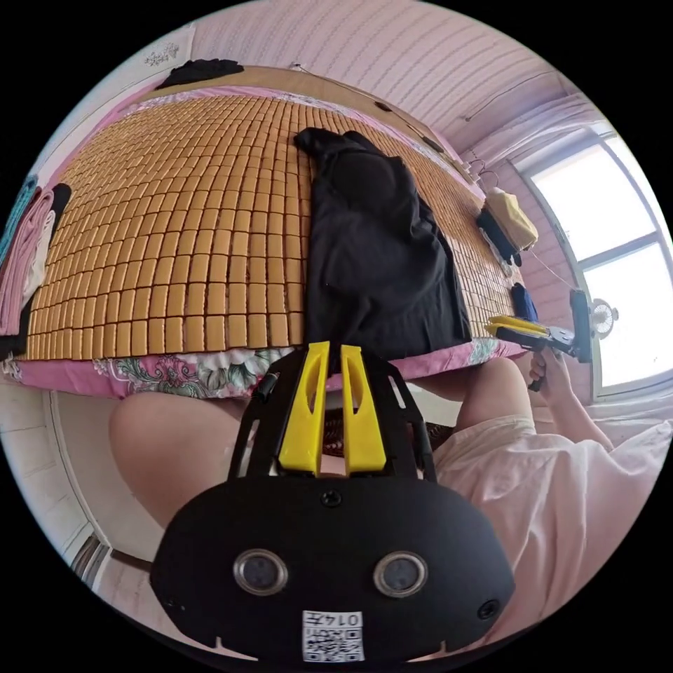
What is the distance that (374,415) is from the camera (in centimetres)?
7.7

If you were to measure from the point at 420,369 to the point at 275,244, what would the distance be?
286mm

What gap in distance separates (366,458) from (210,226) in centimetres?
26.6

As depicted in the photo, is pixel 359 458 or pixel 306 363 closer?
pixel 359 458

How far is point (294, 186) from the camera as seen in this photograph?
236mm

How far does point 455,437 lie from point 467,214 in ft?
2.432

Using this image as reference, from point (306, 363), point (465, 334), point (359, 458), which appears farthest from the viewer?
point (465, 334)

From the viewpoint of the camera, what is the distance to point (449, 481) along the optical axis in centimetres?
21.6

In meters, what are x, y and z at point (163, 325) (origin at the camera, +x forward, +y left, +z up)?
(0.147, 0.171, 0.018)

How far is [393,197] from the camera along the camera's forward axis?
0.880ft

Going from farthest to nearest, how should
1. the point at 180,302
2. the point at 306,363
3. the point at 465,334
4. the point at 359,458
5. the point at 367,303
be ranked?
the point at 465,334 > the point at 367,303 > the point at 180,302 > the point at 306,363 > the point at 359,458

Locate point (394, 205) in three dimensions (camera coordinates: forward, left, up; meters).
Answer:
(0.274, -0.092, 0.229)

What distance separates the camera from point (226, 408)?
196 mm

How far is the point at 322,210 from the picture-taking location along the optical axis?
0.238 metres

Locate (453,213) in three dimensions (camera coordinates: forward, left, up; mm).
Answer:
(483, -366, 413)

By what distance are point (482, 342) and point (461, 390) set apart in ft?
0.505

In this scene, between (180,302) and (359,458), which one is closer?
(359,458)

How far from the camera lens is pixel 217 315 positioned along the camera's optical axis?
0.571 ft

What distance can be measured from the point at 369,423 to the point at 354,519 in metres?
0.038

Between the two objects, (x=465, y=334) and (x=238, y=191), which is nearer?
(x=238, y=191)

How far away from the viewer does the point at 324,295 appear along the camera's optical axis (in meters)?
0.224

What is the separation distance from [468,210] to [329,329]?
805mm

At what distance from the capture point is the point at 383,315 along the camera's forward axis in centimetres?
25.6
